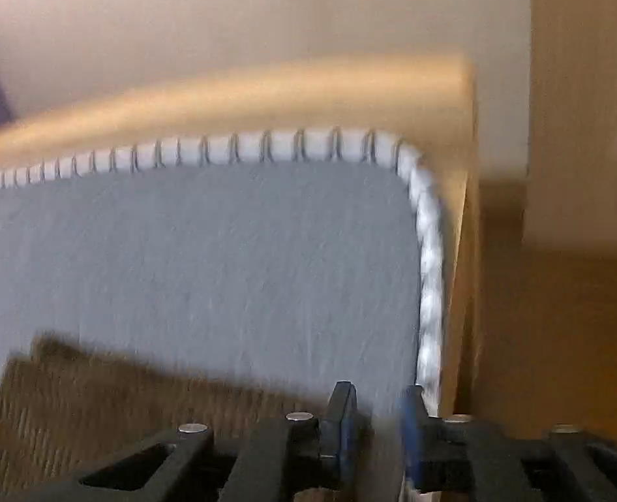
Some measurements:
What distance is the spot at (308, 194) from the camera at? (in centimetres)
Close to 37.6 centimetres.
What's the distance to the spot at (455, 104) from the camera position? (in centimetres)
Close to 36.3 centimetres.
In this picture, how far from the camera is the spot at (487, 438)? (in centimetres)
Somewhere near 8.3 centimetres.
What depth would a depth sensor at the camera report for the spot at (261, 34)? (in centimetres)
Around 79.8 centimetres.
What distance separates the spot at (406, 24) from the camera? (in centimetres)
Depth: 71.3 centimetres.
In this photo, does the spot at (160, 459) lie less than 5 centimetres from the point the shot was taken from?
No
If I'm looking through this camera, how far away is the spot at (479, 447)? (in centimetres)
8.0 centimetres from the camera.
